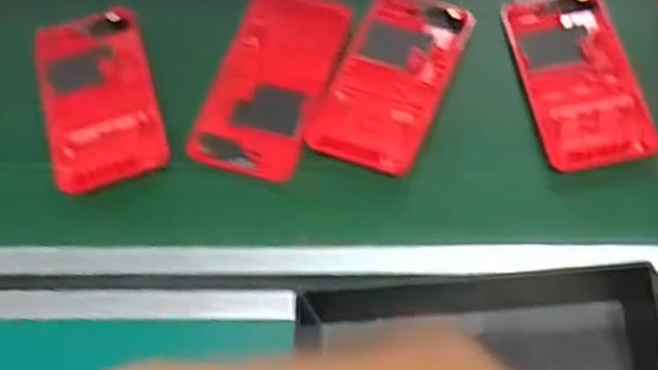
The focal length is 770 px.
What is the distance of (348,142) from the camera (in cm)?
43.6

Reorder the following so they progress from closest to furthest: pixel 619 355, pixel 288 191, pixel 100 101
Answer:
pixel 619 355 → pixel 100 101 → pixel 288 191

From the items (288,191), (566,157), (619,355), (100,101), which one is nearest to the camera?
(619,355)

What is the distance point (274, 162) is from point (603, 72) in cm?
19.6

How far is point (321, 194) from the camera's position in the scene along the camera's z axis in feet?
2.421

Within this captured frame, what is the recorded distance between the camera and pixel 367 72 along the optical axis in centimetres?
45.4

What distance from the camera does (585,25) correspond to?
448 mm

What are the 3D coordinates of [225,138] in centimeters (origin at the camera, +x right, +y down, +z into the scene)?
(-5.7, -2.6, 44.6)

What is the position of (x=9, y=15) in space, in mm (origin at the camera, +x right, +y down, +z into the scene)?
(-303, -161, 791)

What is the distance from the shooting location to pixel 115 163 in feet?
1.471

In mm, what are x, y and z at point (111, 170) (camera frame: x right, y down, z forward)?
(-120, -7, 448)

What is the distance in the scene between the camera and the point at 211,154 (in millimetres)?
447

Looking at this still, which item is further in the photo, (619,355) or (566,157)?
(566,157)

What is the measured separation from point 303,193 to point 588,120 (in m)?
0.354

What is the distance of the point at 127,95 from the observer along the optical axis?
1.568 ft

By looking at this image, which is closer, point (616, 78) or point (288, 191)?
point (616, 78)

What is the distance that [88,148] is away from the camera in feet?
1.519

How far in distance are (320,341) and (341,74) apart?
162 mm

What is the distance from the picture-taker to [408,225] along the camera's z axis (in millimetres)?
766

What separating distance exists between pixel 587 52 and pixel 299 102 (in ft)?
0.561

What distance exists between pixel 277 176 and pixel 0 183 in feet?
1.507

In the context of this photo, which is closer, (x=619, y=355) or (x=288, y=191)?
(x=619, y=355)

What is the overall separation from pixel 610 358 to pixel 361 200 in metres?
0.415
